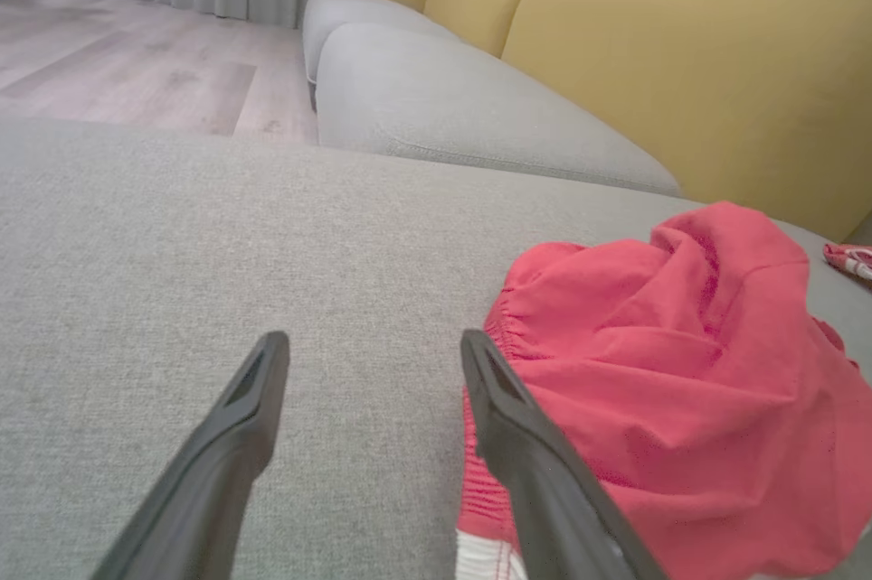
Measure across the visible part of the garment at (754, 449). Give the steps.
Physical size ≈ 16.5 cm
Endpoints: (611, 243), (835, 564)
Apparent size = √((835 - 611)² + (564 - 243)²) = 391 px
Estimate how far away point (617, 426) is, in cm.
14.9
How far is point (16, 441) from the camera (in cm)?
14.9
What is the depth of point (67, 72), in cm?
157.0
